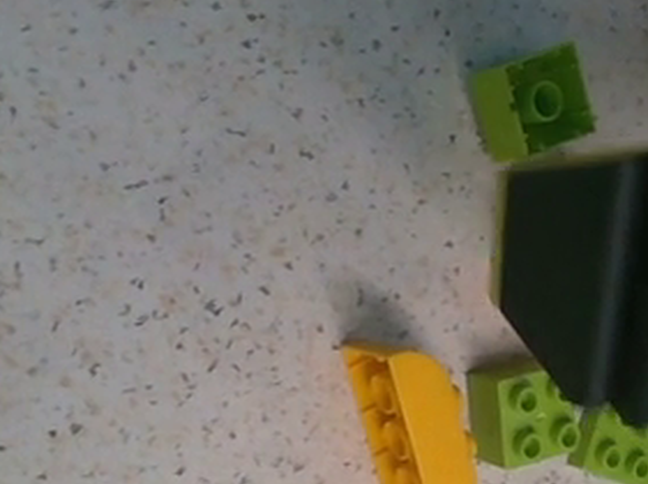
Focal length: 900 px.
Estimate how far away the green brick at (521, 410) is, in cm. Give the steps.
Actual size ≈ 3.4 cm
Edges: (512, 362), (532, 461)
Size in pixels = sqrt((532 - 512)^2 + (461 - 362)^2) = 101 px
Distance = focal length * actual size / size in pixels = 900 * 3.4 / 101 = 30.3 cm
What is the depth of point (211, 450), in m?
0.275
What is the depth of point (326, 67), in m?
0.282
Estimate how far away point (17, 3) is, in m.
0.240
